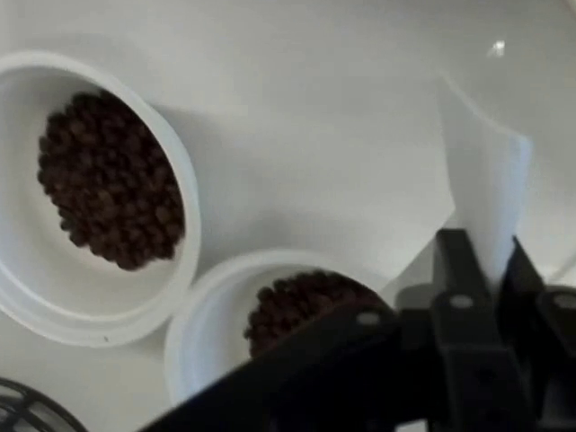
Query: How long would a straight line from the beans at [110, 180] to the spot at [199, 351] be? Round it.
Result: ~0.11 m
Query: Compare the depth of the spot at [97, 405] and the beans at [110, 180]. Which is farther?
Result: The more distant is the spot at [97, 405].
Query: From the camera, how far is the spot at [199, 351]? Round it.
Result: 0.36 m from the camera.
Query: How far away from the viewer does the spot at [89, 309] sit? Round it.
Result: Maybe 0.38 m.
